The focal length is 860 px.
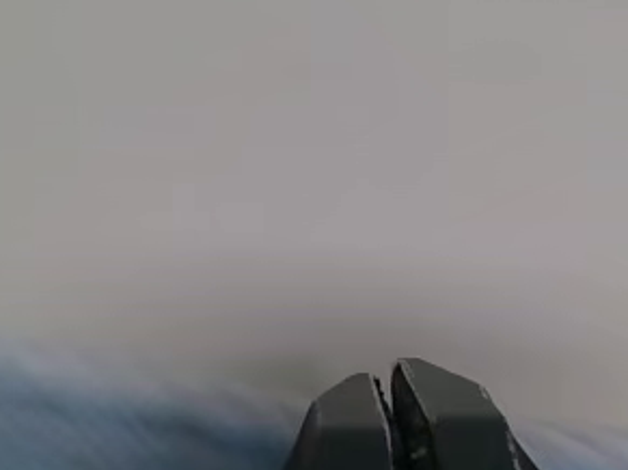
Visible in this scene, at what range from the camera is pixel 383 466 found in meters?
0.070

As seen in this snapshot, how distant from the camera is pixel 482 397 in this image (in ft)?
0.260

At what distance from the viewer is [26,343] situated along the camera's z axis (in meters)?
0.103

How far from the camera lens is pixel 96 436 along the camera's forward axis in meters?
0.097

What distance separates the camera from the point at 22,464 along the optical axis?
0.096m

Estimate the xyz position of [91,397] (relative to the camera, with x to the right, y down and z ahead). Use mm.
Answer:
(-26, 19, 99)

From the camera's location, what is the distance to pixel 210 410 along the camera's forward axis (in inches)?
3.82

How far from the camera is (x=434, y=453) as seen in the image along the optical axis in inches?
2.76

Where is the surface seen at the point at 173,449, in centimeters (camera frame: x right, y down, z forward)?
(-1.6, 2.5, 9.6)

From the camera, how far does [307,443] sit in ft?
0.248

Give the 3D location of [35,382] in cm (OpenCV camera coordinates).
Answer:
(-3.3, 1.8, 10.0)

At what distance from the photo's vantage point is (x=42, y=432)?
3.85 inches
